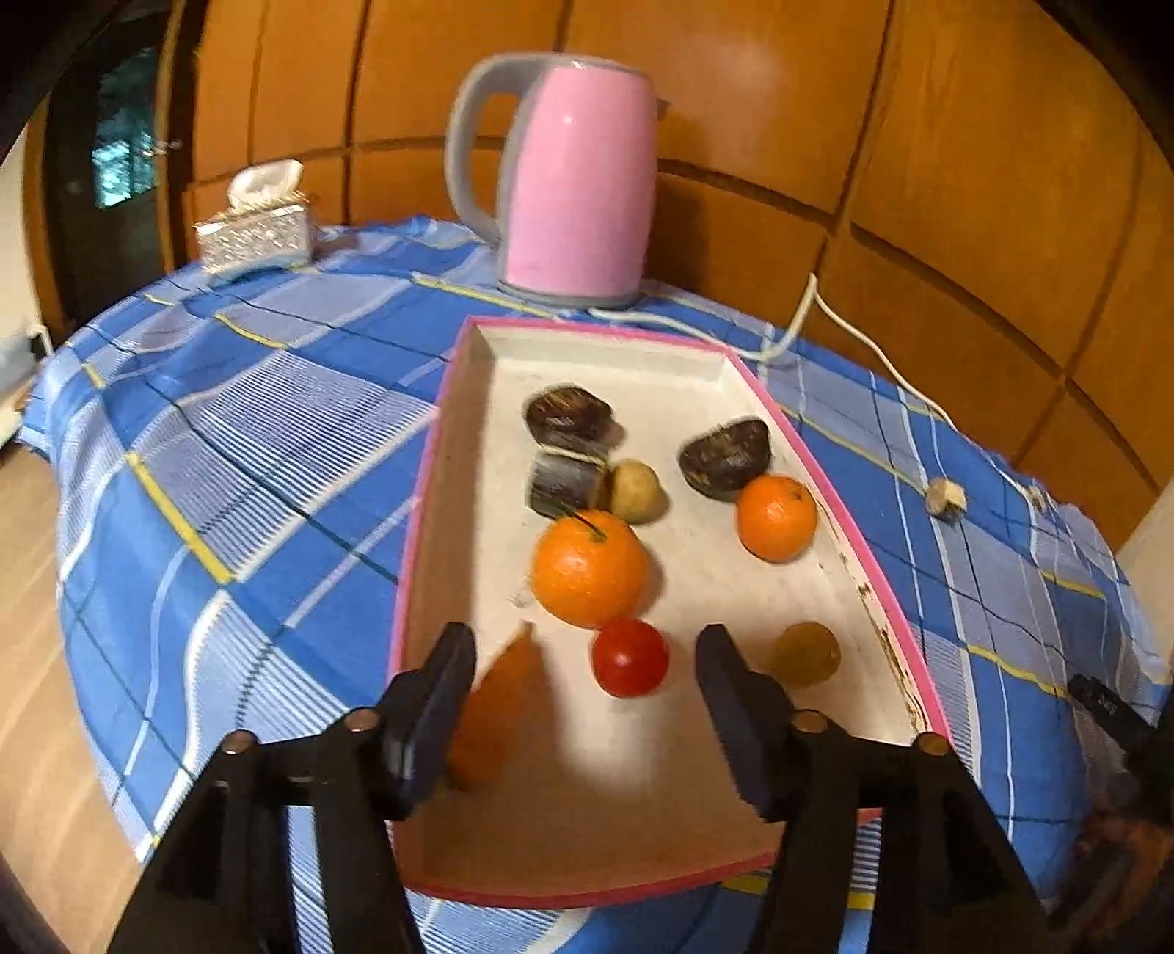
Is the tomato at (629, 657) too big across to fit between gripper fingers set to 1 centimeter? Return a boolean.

True

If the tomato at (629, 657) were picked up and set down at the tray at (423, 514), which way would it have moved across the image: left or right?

left

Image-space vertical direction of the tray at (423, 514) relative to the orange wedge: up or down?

up

